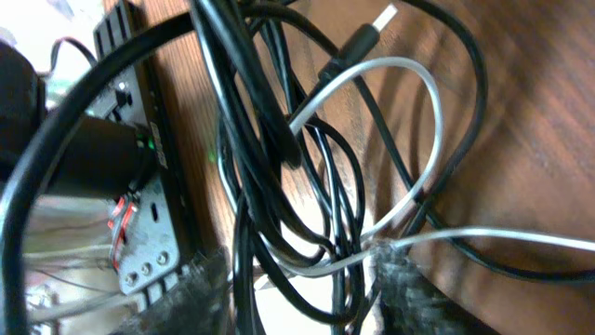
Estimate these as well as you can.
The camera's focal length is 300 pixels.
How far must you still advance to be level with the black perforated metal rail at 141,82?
roughly 0.207 m
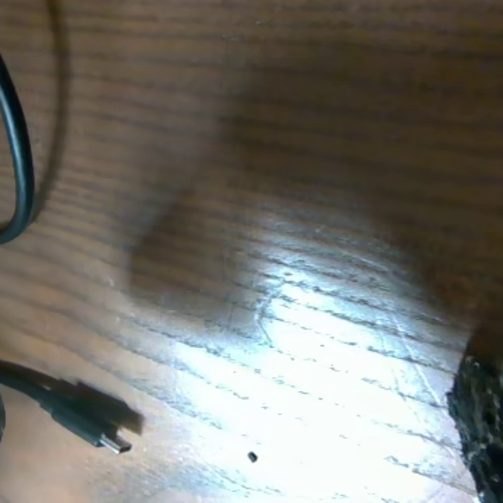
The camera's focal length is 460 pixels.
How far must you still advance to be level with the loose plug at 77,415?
roughly 0.034 m
